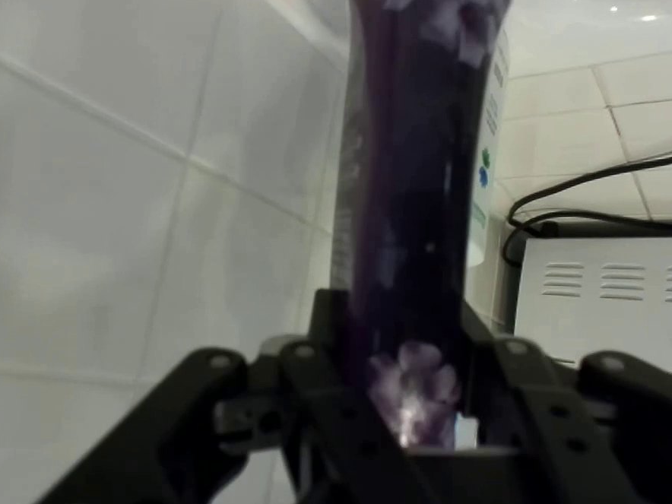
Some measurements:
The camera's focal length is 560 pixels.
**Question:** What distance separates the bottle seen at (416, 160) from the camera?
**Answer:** 5.0 inches

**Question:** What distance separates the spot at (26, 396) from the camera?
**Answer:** 8.2 inches

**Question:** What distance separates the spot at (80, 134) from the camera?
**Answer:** 8.8 inches

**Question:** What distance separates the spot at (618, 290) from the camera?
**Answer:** 22.5 inches

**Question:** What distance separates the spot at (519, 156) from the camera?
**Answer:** 19.0 inches

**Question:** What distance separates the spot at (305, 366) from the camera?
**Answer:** 4.7 inches

